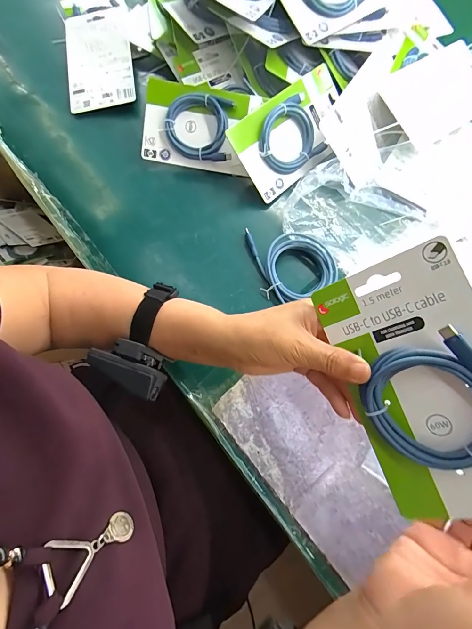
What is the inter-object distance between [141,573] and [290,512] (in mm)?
154

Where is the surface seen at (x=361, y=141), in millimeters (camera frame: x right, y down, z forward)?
(160, -221, 420)

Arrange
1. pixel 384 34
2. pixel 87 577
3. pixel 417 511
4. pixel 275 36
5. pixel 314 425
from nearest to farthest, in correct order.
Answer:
pixel 87 577 < pixel 417 511 < pixel 314 425 < pixel 275 36 < pixel 384 34

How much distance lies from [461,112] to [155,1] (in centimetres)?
44.7

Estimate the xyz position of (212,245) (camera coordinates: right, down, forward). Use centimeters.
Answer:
(-3.0, -8.8, 41.8)

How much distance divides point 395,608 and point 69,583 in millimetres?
213

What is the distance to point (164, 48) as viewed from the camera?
482 mm

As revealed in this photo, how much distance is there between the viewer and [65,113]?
496 millimetres

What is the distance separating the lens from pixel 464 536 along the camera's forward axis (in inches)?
10.22

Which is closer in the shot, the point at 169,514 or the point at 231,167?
the point at 169,514

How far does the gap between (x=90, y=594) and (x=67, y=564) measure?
2.2 cm

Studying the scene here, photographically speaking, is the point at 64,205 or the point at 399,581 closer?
the point at 399,581

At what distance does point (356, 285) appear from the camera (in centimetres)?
24.4

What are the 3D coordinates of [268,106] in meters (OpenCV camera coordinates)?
(0.041, -0.258, 0.408)

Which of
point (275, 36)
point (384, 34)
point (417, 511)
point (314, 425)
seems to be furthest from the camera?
point (384, 34)

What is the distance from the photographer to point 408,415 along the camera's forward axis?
232 millimetres

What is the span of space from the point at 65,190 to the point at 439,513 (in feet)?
1.773

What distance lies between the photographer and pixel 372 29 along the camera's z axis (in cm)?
44.7

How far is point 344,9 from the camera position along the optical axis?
41.4cm

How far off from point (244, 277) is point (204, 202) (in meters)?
0.121

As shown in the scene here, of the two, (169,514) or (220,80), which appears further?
(220,80)

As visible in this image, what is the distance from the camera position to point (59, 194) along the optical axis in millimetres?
455

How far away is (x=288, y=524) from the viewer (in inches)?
12.30
